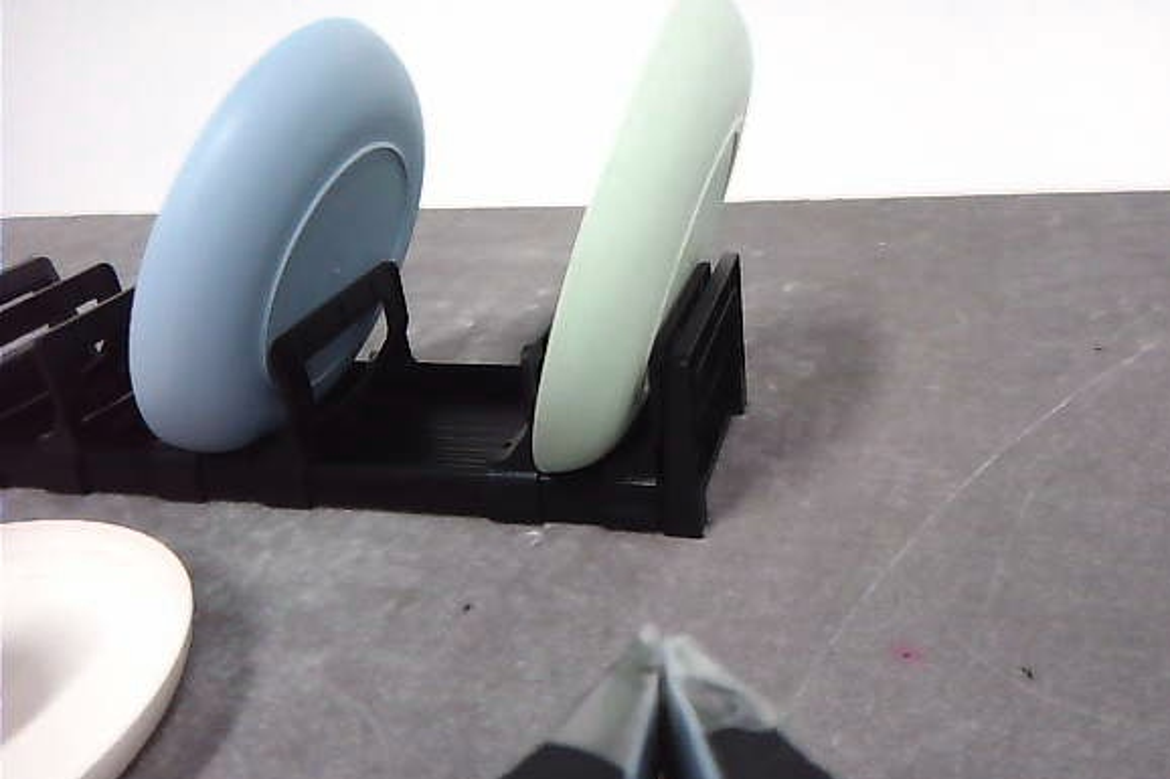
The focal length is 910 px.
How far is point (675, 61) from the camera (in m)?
0.28
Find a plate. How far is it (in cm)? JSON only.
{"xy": [298, 183], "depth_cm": 33.8}
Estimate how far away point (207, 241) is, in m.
0.32
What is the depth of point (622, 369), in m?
0.32
